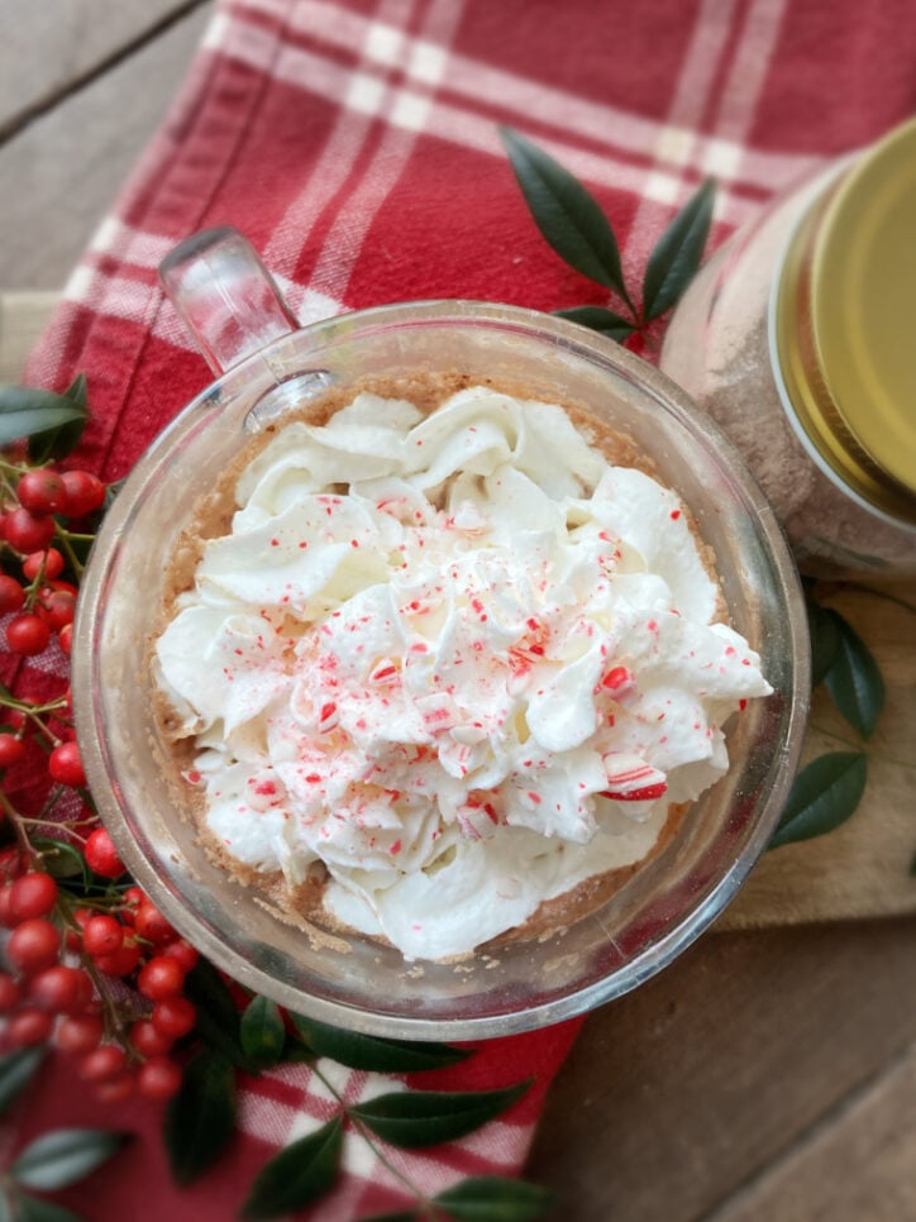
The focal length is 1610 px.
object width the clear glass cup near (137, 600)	11.3 centimetres
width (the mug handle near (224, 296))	1.5 centimetres
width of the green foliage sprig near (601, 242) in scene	4.1 centimetres
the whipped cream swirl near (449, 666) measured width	7.8 centimetres
